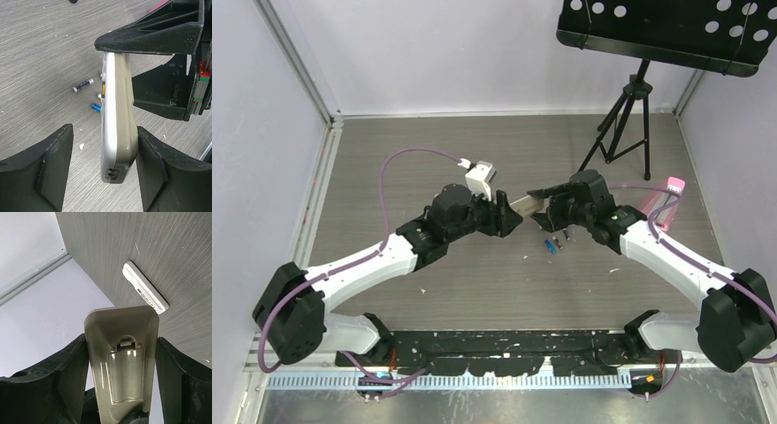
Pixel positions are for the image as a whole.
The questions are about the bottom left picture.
As seen in the photo, which lies farther from the camera: the plain white bar seen at x=144, y=287 or the surface at x=52, y=290? Answer: surface at x=52, y=290
Depth to the surface at x=103, y=403, please. Use cm. Roughly is fine. Answer: 16
Report the depth value at the surface at x=50, y=350. Use cm. Roughly is fine. Answer: 80
So how far is the surface at x=40, y=393 from the plain white bar seen at x=144, y=287 (cm)? Roughly is fine. Answer: 36
Tell me the distance from the viewpoint to the surface at x=205, y=362. Use cm. Roughly is fine. Answer: 42
How far into the scene is the surface at x=25, y=370, counting from the camera (cm)? Roughly is fine. Answer: 8
